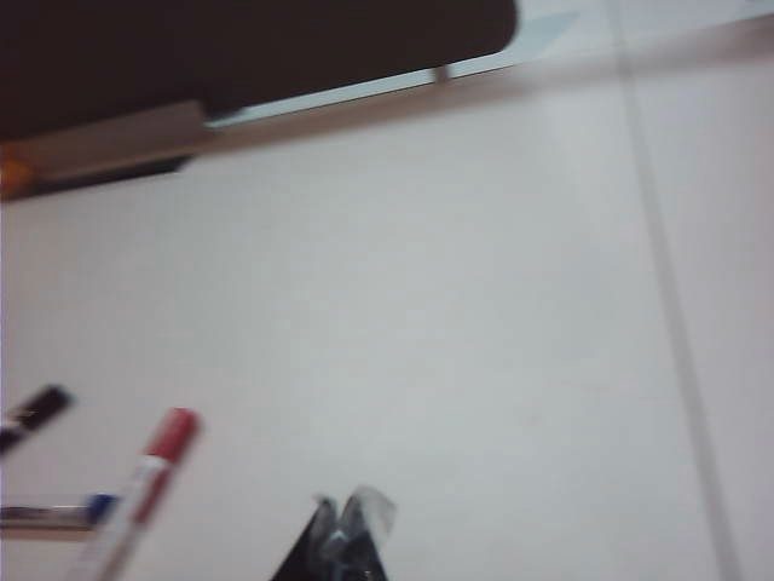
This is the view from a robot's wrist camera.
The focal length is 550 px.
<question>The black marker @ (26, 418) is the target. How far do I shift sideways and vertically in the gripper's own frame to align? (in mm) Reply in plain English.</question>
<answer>Aligning the claw with the black marker @ (26, 418) in the end effector's frame takes 235 millimetres left and 178 millimetres down.</answer>
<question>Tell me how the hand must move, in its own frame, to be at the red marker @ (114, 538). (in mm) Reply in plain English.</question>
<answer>Your fingertips get to the red marker @ (114, 538) if you move the hand 127 millimetres left, 158 millimetres down and 98 millimetres forward.</answer>
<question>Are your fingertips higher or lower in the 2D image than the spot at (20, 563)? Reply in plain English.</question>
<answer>The fingertips are higher in the 2D image.</answer>
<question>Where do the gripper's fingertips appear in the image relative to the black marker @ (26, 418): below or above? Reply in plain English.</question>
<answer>The gripper's fingertips appear below the black marker @ (26, 418) in the image.</answer>
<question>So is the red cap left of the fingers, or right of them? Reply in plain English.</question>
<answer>To reach the red cap, the hand has to go left.</answer>
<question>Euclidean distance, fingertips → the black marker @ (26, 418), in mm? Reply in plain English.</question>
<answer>From the end effector fingertips to the black marker @ (26, 418) it is 354 millimetres.</answer>
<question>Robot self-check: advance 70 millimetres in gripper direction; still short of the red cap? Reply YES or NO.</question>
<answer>YES.</answer>
